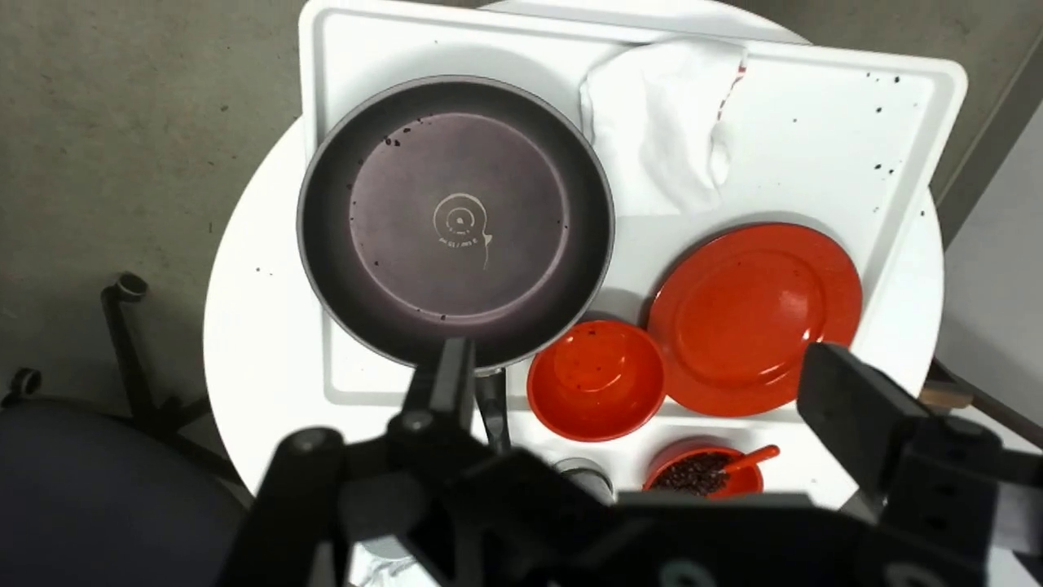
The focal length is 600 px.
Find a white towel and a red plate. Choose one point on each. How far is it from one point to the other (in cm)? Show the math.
White towel: at (653, 92), depth: about 59.8 cm
Red plate: at (759, 298), depth: about 70.5 cm
Gap in the image plane: about 25.4 cm
Depth gap = 70.5 - 59.8 = 10.7 cm
Distance = sqrt(gap in the image plane^2 + depth gap^2) = sqrt(25.4^2 + 10.7^2) = 27.6 cm
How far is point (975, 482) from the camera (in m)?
0.096
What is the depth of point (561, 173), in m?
0.622
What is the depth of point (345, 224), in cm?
63.1
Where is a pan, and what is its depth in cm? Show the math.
Position in the image: (458, 221)
Edges: (334, 128), (577, 320)
Apparent size = sqrt((577 - 334)^2 + (320 - 128)^2) = 310 px
True size: about 30.8 cm
Distance from the camera = focal length * true size / apparent size = 600 * 30.8 / 310 = 59.6 cm
